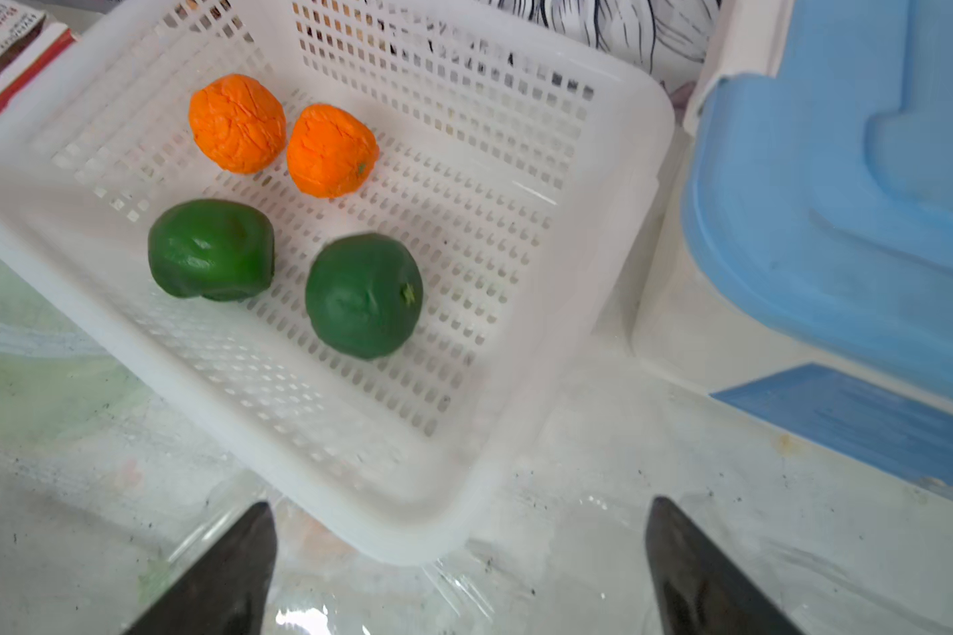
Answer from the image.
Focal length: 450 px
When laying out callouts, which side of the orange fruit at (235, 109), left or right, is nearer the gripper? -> right
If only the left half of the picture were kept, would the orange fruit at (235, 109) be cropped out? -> no
